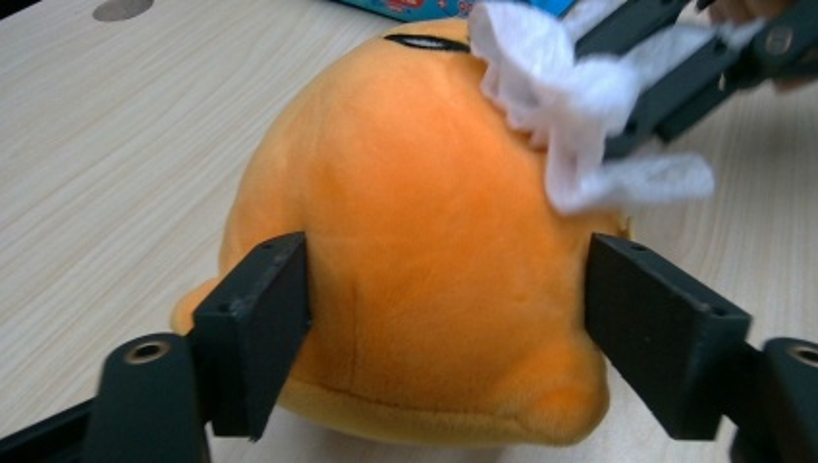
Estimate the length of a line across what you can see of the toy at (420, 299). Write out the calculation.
Real size ≈ 7.6 cm
Edges: (352, 433), (509, 127)
Apparent size = √((509 - 352)² + (433 - 127)²) = 344 px
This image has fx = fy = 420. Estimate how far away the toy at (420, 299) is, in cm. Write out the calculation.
Depth = focal length · real size / apparent size = 420 · 7.6 / 344 = 9.3 cm
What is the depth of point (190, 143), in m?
0.246
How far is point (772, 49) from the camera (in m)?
0.102
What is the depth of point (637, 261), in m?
0.078
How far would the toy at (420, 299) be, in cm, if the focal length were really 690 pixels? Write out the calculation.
Depth = focal length · real size / apparent size = 690 · 7.6 / 344 = 15.2 cm
